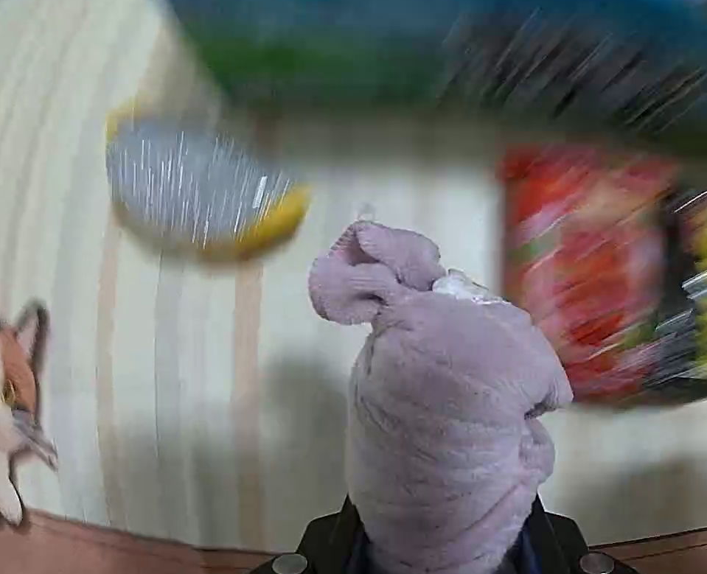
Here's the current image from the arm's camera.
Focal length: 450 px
Seen from the camera, the plush seen at (447, 435) lies at a depth of 3 in.
Out of the surface at (339, 276) and the surface at (142, 441), closest to the camera is the surface at (339, 276).
Straight-line distance, the surface at (359, 196) to the plush seen at (447, 435): 6 in.
